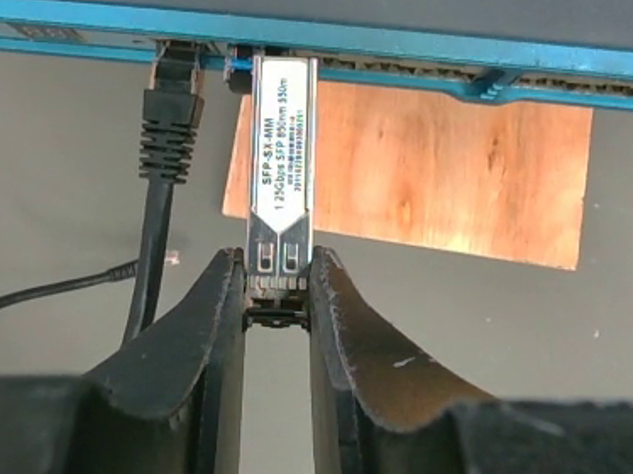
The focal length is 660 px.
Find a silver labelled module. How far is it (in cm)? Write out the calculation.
Position in the image: (285, 80)
Endpoints: (277, 302), (287, 58)
Size in the image = sqrt((287 - 277)^2 + (302 - 58)^2) = 244 px
True size: about 5.0 cm
Distance = focal length * true size / size in the image = 660 * 5.0 / 244 = 13.5 cm
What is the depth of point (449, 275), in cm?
41.8
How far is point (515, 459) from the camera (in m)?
0.032
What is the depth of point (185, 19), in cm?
13.9
